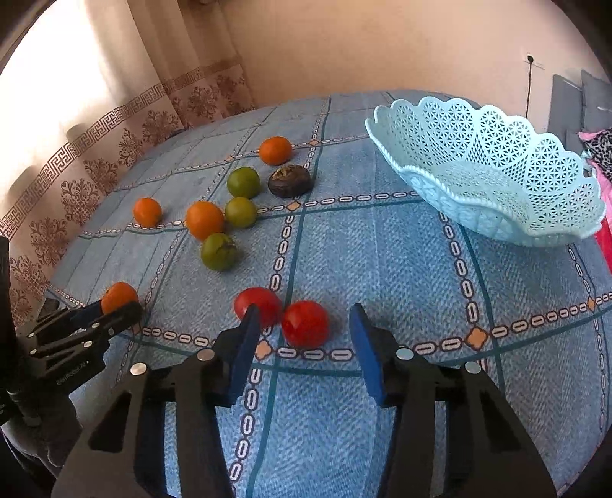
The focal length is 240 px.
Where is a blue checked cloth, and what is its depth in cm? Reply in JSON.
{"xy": [455, 294], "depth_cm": 11.9}
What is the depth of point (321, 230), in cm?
18.4
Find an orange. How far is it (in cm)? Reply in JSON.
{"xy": [205, 220], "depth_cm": 19.4}
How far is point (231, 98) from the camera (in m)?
0.967
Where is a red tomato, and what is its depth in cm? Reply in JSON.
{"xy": [305, 322], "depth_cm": 11.9}
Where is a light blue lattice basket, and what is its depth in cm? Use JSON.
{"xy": [493, 147], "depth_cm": 17.5}
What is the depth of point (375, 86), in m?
0.876
